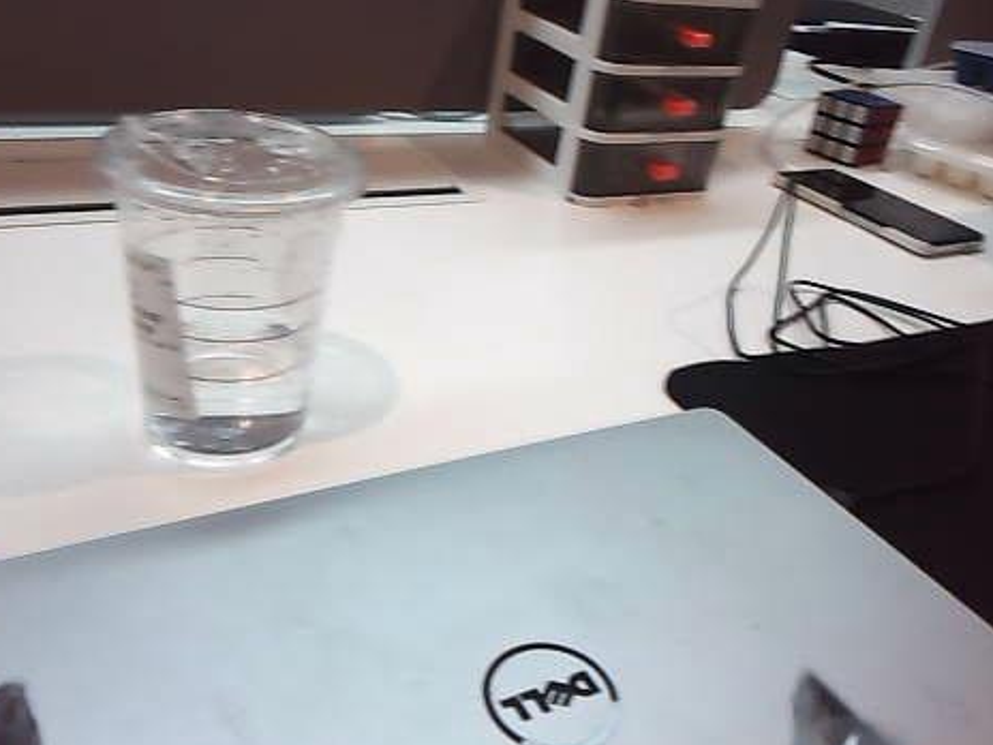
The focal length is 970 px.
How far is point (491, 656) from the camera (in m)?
0.293
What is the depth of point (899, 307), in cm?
62.8
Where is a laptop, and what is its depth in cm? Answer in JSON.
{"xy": [559, 636], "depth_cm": 30.5}
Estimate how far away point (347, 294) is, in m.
0.542
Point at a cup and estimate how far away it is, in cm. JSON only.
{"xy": [232, 198], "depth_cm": 32.3}
